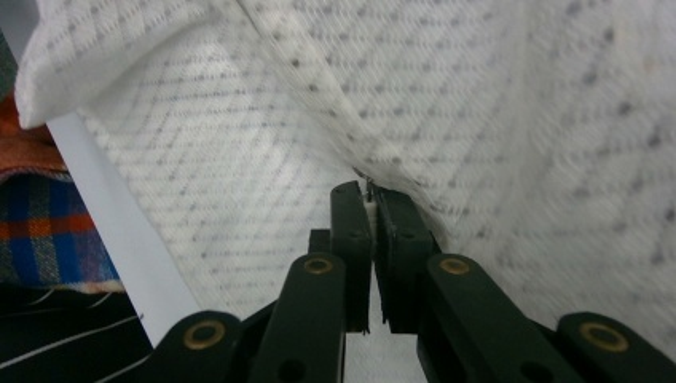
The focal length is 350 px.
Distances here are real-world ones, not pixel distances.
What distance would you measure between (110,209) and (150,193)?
28 millimetres

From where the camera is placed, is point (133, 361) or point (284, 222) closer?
point (284, 222)

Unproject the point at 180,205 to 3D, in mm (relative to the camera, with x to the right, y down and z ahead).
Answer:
(-60, 5, 132)

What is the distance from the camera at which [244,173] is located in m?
0.129

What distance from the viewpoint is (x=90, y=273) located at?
0.191 metres

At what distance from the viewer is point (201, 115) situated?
13.0cm

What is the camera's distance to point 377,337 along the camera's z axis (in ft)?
0.350

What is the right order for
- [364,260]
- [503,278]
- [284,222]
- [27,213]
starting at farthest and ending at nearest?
[27,213] → [284,222] → [503,278] → [364,260]

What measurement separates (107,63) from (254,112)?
52mm

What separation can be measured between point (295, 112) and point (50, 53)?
0.241 ft

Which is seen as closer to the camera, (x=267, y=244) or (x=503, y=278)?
(x=503, y=278)

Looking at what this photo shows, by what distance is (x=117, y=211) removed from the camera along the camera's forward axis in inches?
5.70

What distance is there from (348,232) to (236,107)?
0.078 metres

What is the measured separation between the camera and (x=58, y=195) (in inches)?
7.84

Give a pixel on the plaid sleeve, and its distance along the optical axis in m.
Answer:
[40, 216], 0.195 m

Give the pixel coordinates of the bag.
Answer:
(479, 120)

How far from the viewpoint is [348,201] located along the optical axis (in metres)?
0.089

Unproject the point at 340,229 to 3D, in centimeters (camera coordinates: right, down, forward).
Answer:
(0.1, 0.8, 7.5)

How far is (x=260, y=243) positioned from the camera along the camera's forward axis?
12.8cm
